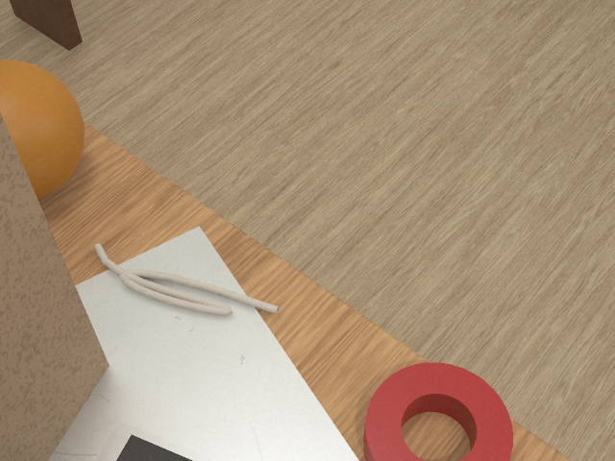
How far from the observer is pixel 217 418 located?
1.241 ft

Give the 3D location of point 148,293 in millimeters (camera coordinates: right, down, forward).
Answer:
(-79, 31, 414)

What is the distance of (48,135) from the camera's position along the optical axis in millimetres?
413

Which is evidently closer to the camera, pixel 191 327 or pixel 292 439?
pixel 292 439

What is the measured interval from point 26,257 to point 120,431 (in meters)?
0.11

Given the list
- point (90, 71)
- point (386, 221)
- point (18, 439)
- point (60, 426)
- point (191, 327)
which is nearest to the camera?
point (18, 439)

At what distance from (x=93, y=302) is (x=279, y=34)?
150.8cm

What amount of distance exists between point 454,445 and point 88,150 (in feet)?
0.85

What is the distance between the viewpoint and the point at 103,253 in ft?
1.41

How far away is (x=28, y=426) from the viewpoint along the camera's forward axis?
1.118 feet

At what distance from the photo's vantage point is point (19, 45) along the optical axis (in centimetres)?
183.5

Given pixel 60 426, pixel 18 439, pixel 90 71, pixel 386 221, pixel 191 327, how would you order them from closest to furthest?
pixel 18 439, pixel 60 426, pixel 191 327, pixel 386 221, pixel 90 71

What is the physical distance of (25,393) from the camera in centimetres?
33.0

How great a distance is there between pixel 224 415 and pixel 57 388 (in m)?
0.07

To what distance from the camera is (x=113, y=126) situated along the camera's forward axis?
1.69 meters

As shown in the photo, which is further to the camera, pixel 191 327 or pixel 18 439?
pixel 191 327

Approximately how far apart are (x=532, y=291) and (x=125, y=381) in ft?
3.79

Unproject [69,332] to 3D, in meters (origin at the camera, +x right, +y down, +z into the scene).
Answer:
(-0.099, 0.042, 0.347)

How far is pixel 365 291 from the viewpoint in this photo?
4.748 feet

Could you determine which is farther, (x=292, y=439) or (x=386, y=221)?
(x=386, y=221)

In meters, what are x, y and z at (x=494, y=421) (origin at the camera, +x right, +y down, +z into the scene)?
(0.079, 0.081, 0.357)

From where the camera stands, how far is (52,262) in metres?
0.32

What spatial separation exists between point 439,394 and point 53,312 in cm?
16.6
